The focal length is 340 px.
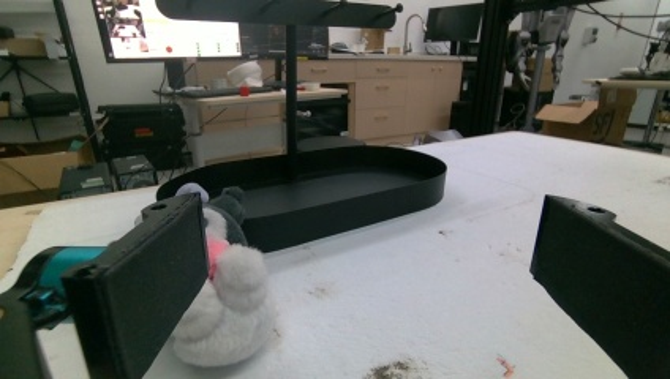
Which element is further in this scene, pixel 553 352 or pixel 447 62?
pixel 447 62

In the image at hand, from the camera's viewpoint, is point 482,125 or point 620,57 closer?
point 482,125

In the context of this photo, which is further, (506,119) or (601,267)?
(506,119)

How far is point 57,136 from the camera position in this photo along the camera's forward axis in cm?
241.6

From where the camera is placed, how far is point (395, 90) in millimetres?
3177

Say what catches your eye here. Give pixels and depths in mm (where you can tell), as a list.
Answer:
- thin black post (291, 87): 370 mm
- dark crossbar (277, 8)
- small plush toy (225, 303): 145 mm

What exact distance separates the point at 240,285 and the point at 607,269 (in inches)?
4.91

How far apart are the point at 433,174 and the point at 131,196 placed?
339 millimetres

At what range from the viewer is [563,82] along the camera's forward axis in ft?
12.11

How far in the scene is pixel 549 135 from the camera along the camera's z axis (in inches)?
84.30

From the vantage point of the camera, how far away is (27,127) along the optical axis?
92.20 inches

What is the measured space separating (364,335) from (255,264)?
0.07m

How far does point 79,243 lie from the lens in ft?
0.89

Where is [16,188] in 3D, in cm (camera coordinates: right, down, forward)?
(-180.4, -0.2, 192.6)

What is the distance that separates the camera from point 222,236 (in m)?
0.19

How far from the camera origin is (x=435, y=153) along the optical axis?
54.0 cm

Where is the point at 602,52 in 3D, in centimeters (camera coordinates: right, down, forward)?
(270.0, -137.5, 342.9)

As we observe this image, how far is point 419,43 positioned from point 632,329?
3.96 metres
